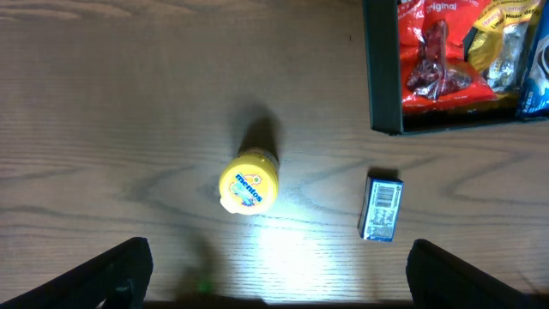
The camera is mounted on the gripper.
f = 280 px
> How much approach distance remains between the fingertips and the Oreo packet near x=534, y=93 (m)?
approx. 0.210 meters
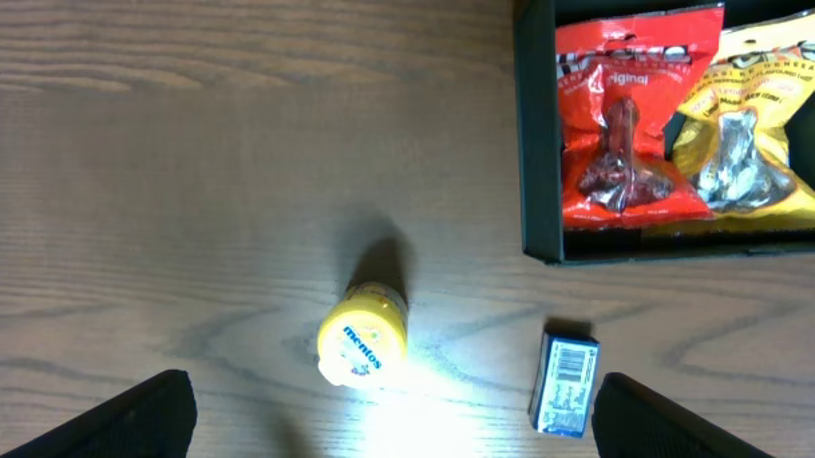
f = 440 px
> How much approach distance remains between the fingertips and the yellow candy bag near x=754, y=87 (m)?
approx. 0.222 meters
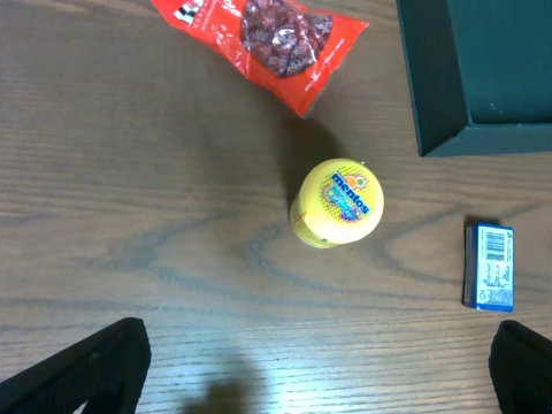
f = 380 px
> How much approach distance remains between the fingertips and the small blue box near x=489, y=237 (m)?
approx. 0.217 meters
